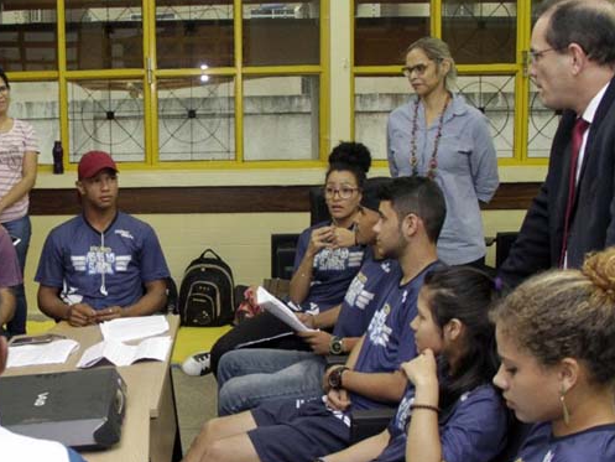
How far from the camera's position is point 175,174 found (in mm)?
5405

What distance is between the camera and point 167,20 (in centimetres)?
554

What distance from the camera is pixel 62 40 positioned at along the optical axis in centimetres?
546

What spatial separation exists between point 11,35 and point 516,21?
350 cm

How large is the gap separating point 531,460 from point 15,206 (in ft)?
11.3

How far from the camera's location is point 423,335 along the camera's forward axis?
6.33ft

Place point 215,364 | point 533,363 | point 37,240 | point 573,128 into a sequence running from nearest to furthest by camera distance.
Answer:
point 533,363
point 573,128
point 215,364
point 37,240

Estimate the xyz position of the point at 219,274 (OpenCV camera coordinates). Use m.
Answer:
(-0.58, 0.29, 5.26)

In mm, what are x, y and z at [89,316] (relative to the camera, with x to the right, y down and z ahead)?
(-863, 338, 3127)

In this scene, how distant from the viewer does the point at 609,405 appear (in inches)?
53.0

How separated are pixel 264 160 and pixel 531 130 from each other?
190 cm

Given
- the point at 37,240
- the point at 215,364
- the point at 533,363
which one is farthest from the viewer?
the point at 37,240

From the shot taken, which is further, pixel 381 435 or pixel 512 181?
pixel 512 181

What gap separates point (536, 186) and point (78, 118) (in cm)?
322

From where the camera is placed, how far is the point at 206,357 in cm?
393

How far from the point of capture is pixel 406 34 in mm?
5624

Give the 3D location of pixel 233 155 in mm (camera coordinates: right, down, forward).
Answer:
(-527, -535, 5661)

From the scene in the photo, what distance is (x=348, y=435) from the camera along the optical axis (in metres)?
2.28

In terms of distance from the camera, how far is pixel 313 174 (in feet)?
17.8

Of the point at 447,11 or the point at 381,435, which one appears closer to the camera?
the point at 381,435

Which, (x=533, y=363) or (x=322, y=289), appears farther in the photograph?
(x=322, y=289)

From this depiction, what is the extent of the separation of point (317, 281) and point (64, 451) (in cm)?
246

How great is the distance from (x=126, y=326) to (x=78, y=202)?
111 inches
